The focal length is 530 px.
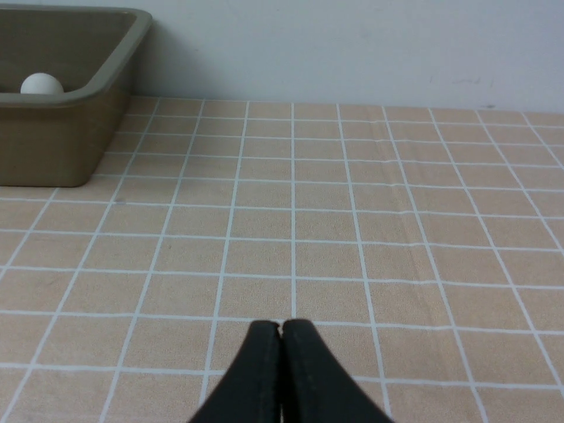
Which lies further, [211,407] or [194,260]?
[194,260]

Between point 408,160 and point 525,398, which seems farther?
point 408,160

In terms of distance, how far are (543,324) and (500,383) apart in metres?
0.060

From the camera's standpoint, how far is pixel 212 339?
1.011ft

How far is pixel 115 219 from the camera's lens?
39.9 cm

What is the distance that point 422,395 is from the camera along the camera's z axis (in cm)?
28.4

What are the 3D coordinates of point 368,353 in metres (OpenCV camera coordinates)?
(0.049, 0.081, 0.306)

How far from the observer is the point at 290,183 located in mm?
449

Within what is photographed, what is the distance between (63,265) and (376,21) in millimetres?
372

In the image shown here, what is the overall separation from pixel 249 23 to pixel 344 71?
109 millimetres

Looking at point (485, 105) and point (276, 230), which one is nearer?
point (276, 230)

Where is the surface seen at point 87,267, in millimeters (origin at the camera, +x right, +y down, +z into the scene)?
(-131, 37, 354)

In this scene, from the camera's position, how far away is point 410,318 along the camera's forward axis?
0.329 metres

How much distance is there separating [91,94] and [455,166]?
310mm

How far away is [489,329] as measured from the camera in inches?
12.76

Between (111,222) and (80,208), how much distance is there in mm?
33

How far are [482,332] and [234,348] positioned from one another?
0.485 feet

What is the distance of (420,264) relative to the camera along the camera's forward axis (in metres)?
0.370

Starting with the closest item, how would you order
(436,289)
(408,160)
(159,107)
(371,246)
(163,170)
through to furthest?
(436,289) < (371,246) < (163,170) < (408,160) < (159,107)

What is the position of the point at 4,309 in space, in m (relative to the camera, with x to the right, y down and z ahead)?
(-0.169, 0.060, 0.320)

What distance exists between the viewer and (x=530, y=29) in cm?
53.0

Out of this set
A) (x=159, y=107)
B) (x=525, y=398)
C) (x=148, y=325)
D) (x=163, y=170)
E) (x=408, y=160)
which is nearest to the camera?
(x=525, y=398)

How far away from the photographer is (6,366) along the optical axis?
0.287 metres
